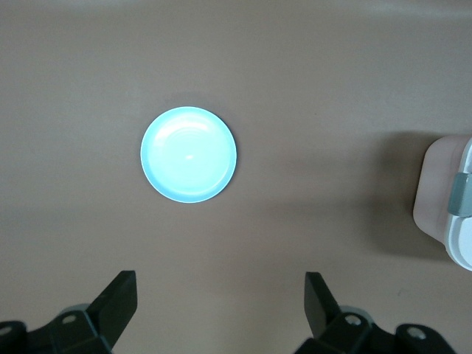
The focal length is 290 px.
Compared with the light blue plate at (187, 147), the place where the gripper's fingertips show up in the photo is lower.
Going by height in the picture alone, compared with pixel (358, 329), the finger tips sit higher.
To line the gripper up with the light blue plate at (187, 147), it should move 9.0 centimetres left and 9.2 centimetres up.
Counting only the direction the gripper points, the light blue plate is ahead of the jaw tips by 40.9 centimetres.
